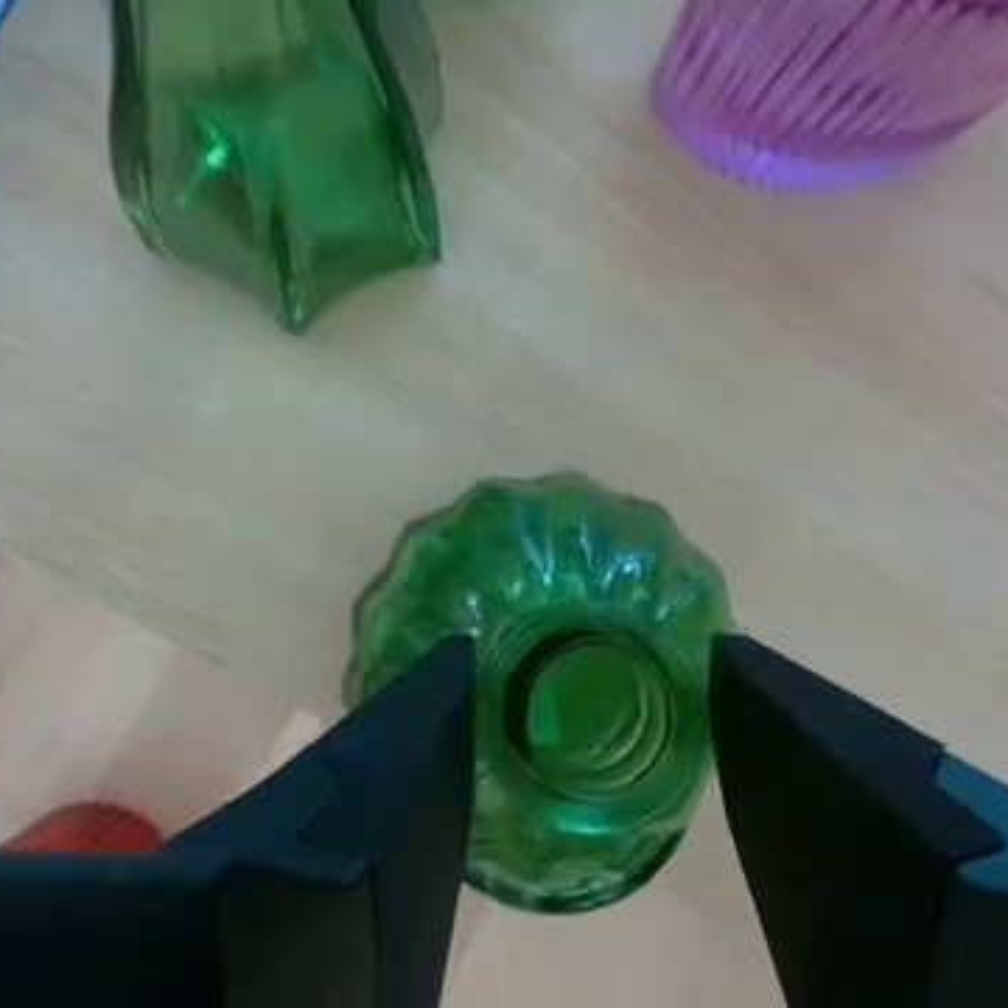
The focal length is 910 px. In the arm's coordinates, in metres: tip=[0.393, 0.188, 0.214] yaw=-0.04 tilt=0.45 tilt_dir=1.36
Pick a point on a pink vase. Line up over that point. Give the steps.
Pink vase: pixel (813, 88)
Where the gripper would land: (589, 671)
Offset right in the picture ≈ 0.045 m
Offset up in the picture ≈ 0.096 m
Picture right, in the arm's axes = (cos(yaw), sin(yaw)) = (cos(-0.04), sin(-0.04)) = (0.999, -0.040)
Picture up, in the arm's axes = (-sin(yaw), cos(yaw)) = (0.040, 0.999)
Move = offset right · picture right + offset up · picture up = 0.045 · (0.999, -0.040) + 0.096 · (0.040, 0.999) = (0.049, 0.094) m
Goal = tip + move = (0.393, 0.188) + (0.049, 0.094) = (0.442, 0.282) m
Length of the move = √(0.049² + 0.094²) = 0.106 m
Lined up to begin with (within 0.02 m)? 0.106 ≥ 0.02, so no
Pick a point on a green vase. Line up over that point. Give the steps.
Green vase: pixel (270, 172)
Where the gripper would land: (589, 671)
Offset right in the picture ≈ -0.047 m
Offset up in the picture ≈ 0.080 m
Picture right, in the arm's axes = (cos(yaw), sin(yaw)) = (cos(-0.04), sin(-0.04)) = (0.999, -0.040)
Picture up, in the arm's axes = (-sin(yaw), cos(yaw)) = (0.040, 0.999)
Move = offset right · picture right + offset up · picture up = -0.047 · (0.999, -0.040) + 0.080 · (0.040, 0.999) = (-0.044, 0.082) m
Goal = tip + move = (0.393, 0.188) + (-0.044, 0.082) = (0.349, 0.270) m
Length of the move = √((-0.044)² + 0.082²) = 0.093 m
Lined up to begin with (within 0.02 m)? 0.093 ≥ 0.02, so no
